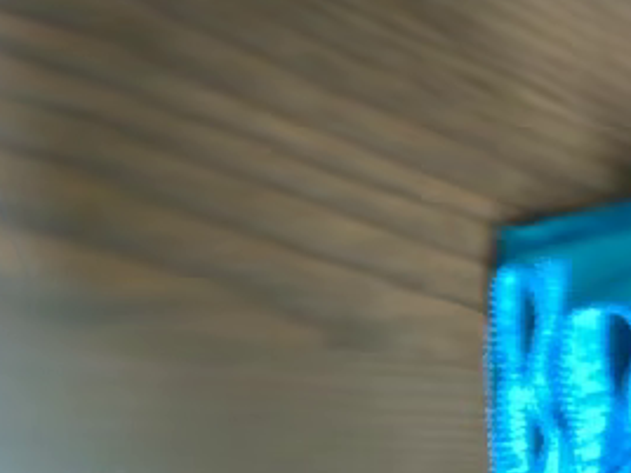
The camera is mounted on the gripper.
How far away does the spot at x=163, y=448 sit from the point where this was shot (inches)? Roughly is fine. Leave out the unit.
8
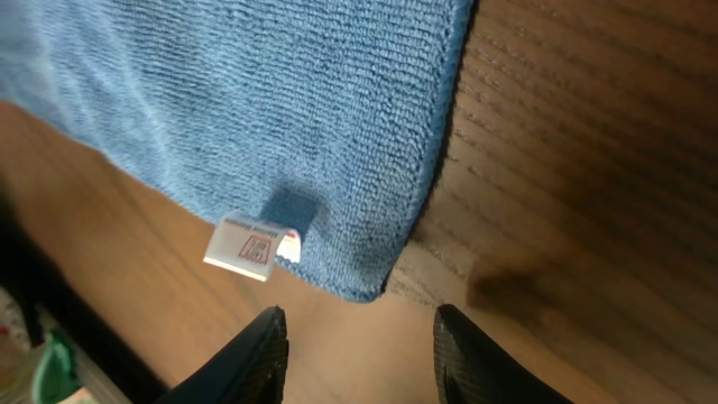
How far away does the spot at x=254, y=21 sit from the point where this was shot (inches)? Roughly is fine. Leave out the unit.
4
